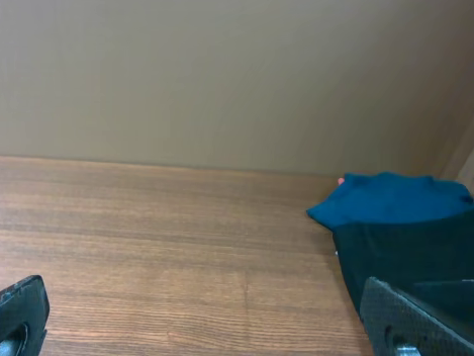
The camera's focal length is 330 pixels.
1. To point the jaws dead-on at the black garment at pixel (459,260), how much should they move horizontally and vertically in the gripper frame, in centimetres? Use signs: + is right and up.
28.7, -17.9
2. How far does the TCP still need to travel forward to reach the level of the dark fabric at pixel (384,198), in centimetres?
33.7
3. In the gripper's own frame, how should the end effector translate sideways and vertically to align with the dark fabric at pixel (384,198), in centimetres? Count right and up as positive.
24.3, -15.5
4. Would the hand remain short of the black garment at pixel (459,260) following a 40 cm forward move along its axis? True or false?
false
